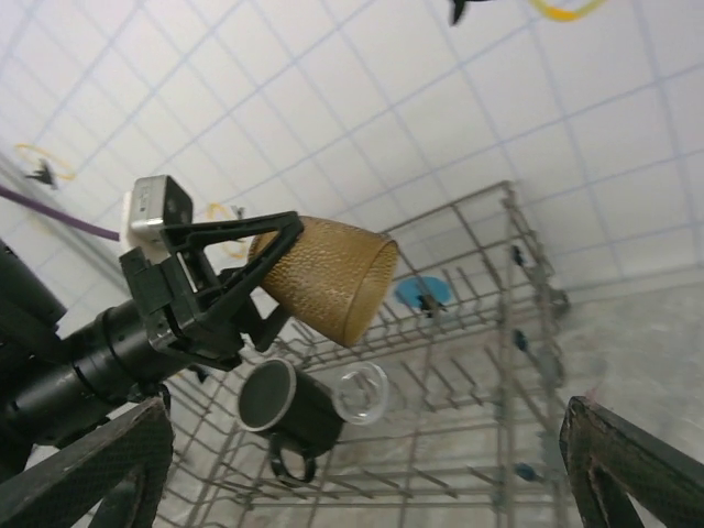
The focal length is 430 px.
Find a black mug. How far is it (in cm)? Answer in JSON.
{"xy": [284, 406], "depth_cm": 42.6}
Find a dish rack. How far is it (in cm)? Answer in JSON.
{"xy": [468, 457], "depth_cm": 41.4}
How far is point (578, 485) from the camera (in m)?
0.087
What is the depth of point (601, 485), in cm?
8.1
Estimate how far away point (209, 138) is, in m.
0.558
